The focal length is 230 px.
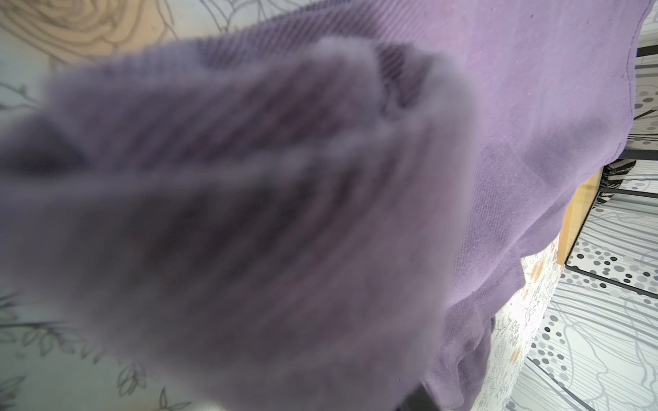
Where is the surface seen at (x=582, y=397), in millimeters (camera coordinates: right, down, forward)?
(550, 394, 502)

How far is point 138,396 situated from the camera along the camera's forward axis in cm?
6.6

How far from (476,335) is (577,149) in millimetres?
146

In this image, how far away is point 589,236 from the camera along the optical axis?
2.036 feet

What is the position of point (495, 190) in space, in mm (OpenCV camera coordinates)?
(90, -7, 126)

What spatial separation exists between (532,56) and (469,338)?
0.174 m

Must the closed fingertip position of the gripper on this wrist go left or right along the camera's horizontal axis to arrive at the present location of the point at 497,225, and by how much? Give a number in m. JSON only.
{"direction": "right", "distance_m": 0.091}

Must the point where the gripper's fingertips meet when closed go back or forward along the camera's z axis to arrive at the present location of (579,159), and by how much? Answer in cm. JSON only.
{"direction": "forward", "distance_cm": 6.8}

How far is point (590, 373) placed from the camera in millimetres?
510

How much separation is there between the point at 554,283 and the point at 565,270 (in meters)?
0.143

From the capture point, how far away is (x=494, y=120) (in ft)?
0.391

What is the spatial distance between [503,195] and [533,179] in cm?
3.1

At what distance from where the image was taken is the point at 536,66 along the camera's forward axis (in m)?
0.126

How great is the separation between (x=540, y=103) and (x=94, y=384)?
9.01 inches

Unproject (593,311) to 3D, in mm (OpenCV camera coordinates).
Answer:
(630, 238, 551)

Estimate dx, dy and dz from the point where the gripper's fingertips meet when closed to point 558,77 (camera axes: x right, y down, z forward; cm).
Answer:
(14.2, -12.5, 4.8)

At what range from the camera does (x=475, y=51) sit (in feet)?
0.316

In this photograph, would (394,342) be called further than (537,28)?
No

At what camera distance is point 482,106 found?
109 millimetres

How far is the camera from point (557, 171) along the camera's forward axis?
0.151 m

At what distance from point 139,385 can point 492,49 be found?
174 millimetres

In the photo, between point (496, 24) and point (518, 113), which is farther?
point (518, 113)

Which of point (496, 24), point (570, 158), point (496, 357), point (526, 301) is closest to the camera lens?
point (496, 24)

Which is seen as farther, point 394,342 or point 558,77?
point 558,77

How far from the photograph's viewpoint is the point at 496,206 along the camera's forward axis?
4.97 inches

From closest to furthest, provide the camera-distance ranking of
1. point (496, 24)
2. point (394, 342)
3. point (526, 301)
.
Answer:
point (394, 342) < point (496, 24) < point (526, 301)

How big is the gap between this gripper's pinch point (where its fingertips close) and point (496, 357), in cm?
38.7
